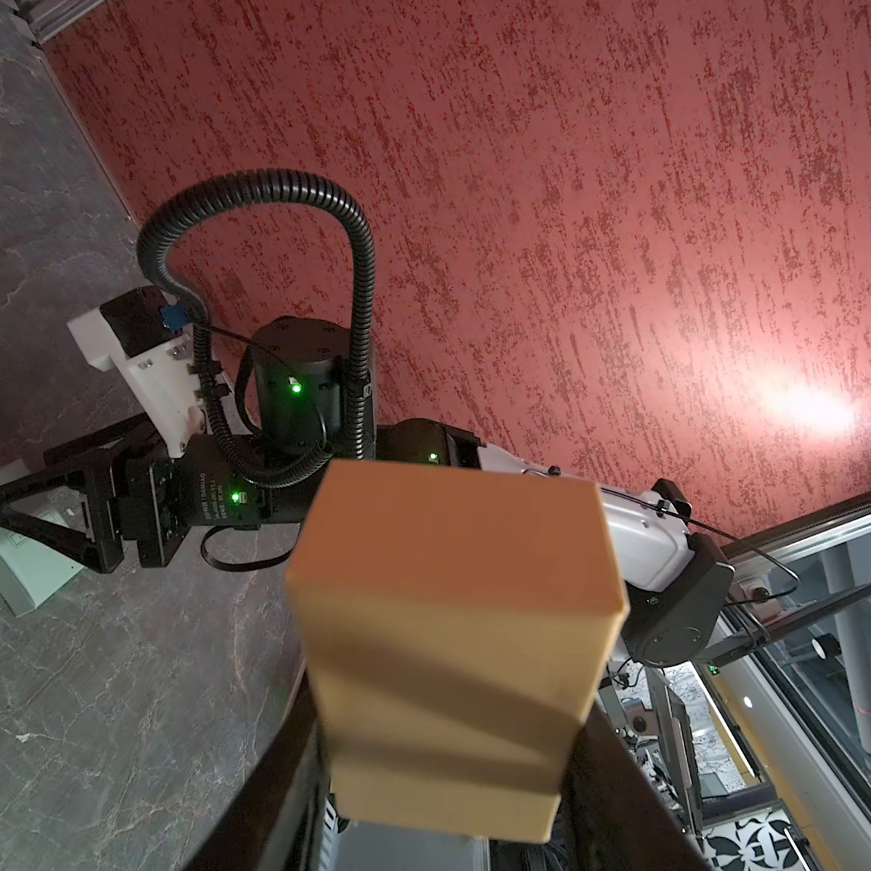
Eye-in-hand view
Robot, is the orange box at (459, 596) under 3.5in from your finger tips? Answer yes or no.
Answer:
yes
